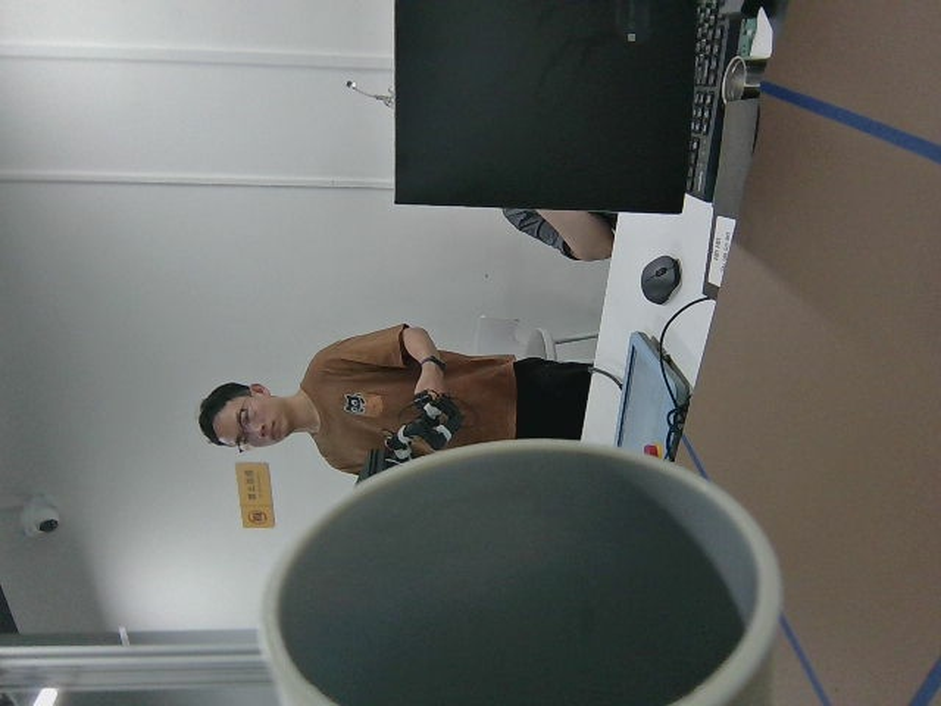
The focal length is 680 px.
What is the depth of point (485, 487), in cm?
15.7
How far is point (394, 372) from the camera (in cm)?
203.7
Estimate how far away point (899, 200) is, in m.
0.460
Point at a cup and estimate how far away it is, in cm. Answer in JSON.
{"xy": [544, 572], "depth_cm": 16.2}
